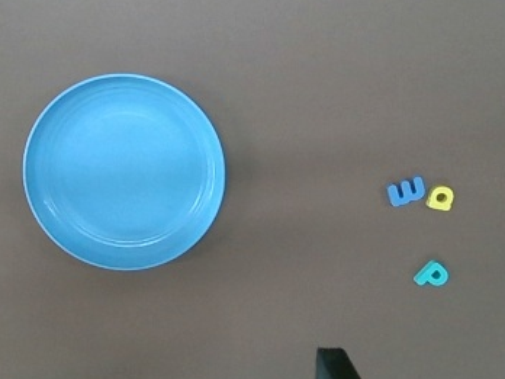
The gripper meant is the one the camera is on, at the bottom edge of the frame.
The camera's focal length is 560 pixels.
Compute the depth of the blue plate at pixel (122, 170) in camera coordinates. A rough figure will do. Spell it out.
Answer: Fifty-seven centimetres.
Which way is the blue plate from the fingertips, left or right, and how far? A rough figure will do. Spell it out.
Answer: Left: six centimetres.
